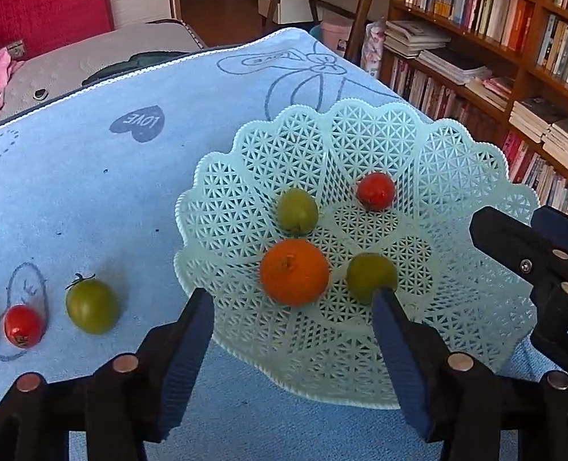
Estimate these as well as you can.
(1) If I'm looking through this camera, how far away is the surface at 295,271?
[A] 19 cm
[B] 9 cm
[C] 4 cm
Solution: [A]
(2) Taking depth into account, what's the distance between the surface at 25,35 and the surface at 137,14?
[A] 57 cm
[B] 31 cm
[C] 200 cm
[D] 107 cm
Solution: [D]
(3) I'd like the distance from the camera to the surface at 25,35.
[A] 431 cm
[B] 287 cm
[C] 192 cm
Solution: [C]
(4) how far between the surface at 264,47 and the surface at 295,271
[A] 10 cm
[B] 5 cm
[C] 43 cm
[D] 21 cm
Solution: [C]
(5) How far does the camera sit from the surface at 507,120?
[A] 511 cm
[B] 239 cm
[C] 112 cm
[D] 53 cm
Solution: [C]
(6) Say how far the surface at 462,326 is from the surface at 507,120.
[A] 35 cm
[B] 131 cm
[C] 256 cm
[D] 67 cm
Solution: [B]
